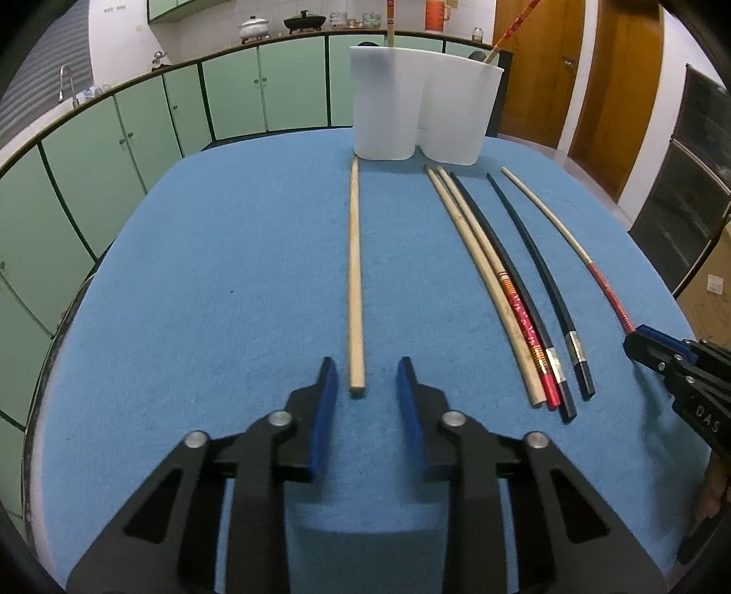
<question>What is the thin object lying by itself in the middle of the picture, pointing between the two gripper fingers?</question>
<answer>A plain wooden chopstick</answer>
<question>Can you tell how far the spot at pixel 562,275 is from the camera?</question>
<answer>16.8 centimetres</answer>
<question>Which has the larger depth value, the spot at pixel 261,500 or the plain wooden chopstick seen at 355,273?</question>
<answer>the plain wooden chopstick seen at 355,273</answer>
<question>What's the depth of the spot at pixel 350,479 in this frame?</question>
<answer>9.4 centimetres</answer>
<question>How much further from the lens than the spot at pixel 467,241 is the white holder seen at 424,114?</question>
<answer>5.0 centimetres</answer>
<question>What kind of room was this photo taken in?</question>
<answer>A kitchen</answer>
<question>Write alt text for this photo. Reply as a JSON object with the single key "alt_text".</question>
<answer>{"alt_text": "A robot gripper's view of chopsticks laid out on a blue table in front of a white holder, with green cabinets behind."}</answer>
